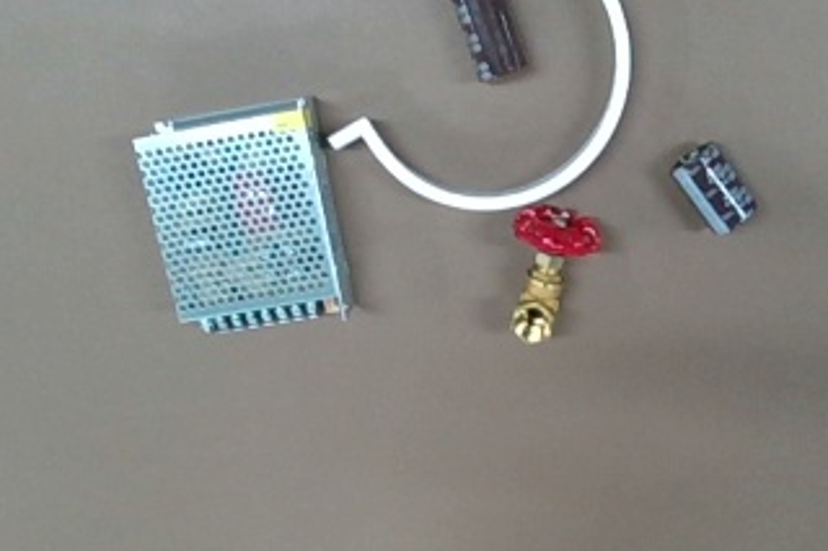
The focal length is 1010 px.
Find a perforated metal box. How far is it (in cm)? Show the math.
Pixel: (231, 177)
Edge pixels: (221, 111), (264, 324)
Apparent span = √((264 − 221)² + (324 − 111)²) = 217 px
Real span ≈ 12.6 cm
Distance from the camera = focal length × real span / apparent span = 1010 × 12.6 / 217 = 58.6 cm
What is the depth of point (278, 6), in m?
0.577
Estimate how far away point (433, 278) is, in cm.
61.5
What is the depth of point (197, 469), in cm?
65.4
